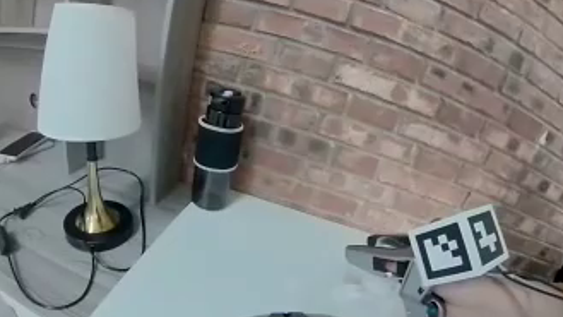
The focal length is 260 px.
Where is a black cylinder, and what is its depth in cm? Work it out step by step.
Pixel: (221, 124)
Opposite edges: (195, 146), (239, 151)
Size in the image = √((239 - 195)² + (151 - 146)²) = 44 px
True size ≈ 8.6 cm
Distance = focal length · true size / size in the image = 260 · 8.6 / 44 = 50.8 cm
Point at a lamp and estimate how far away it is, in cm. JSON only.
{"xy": [91, 77], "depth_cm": 26.7}
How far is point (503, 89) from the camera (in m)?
0.455
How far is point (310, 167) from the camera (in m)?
0.605
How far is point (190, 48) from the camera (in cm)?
48.9
